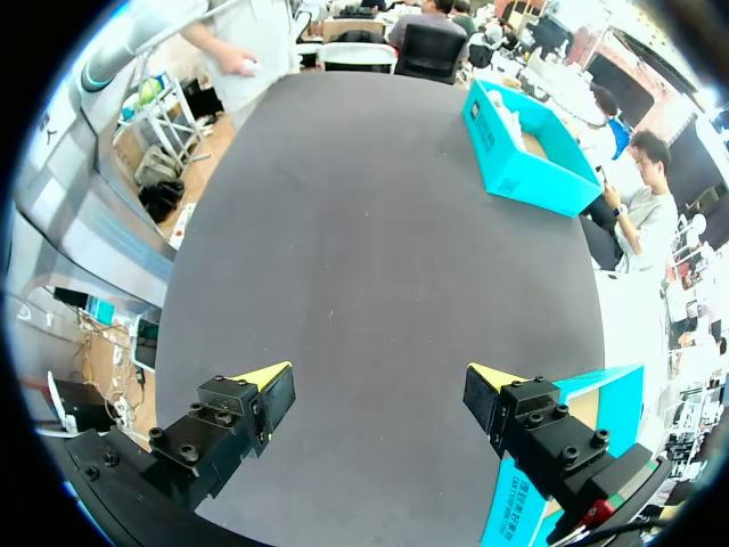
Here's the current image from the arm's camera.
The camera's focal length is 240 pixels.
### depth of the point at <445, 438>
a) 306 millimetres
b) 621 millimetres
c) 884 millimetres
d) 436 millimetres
a

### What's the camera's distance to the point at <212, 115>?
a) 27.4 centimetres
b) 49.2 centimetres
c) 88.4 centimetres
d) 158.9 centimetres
d

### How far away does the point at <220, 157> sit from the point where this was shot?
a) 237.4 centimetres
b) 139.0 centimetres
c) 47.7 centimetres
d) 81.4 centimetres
b

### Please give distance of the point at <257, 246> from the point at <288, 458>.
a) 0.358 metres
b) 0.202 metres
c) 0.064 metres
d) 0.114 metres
a

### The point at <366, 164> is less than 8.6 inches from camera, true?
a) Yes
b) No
b

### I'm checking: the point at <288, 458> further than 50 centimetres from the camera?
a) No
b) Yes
a

